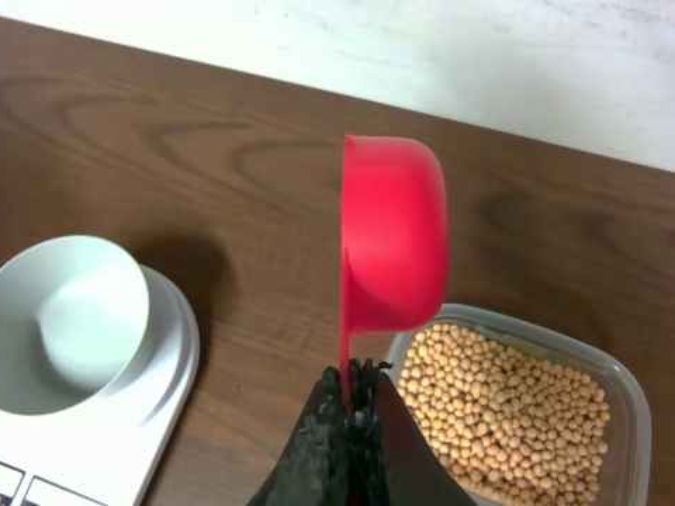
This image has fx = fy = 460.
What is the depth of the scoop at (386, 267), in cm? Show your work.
Real size ≈ 2.4 cm
Edge pixels: (341, 267), (445, 268)
Size in the image = √((445 - 341)² + (268 - 267)²) = 104 px
Distance from the camera = focal length × real size / size in the image = 460 × 2.4 / 104 = 10.6 cm
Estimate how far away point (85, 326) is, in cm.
33.7
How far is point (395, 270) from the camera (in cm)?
9.9
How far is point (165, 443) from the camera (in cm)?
32.8
